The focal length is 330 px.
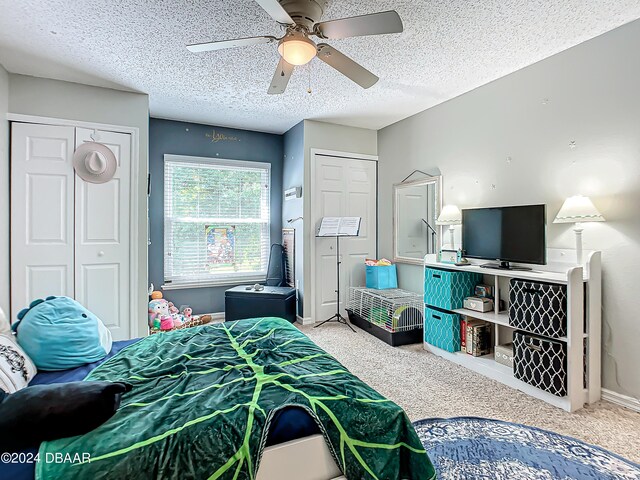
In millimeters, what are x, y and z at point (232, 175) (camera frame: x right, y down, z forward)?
(-1270, -936, 4840)

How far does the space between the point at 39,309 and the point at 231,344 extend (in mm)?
1093

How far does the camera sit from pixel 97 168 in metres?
3.30

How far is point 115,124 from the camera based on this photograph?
3436 millimetres

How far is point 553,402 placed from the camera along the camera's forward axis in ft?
7.83

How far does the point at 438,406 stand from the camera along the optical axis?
7.76ft

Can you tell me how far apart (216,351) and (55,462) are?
0.87 metres

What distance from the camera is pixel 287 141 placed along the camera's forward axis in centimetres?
500

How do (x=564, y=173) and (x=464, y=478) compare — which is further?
(x=564, y=173)

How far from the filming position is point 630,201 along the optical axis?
2324 mm

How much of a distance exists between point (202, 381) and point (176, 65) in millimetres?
2705

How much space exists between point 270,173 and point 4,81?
2967mm

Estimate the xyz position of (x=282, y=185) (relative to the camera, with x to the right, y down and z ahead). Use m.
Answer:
(-0.58, -0.84, 5.15)

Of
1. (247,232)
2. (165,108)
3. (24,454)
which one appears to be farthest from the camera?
(247,232)

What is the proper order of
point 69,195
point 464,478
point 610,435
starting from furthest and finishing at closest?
1. point 69,195
2. point 610,435
3. point 464,478

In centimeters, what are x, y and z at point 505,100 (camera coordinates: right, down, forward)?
(175, -131, 314)

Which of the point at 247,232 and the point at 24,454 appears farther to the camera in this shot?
the point at 247,232

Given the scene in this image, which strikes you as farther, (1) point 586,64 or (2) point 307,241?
(2) point 307,241

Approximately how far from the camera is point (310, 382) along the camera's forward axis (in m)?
1.51

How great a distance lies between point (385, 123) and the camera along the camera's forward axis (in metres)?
4.60

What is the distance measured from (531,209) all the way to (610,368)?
1.29 m

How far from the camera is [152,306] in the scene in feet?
13.0

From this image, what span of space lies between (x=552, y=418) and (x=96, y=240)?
4141 mm
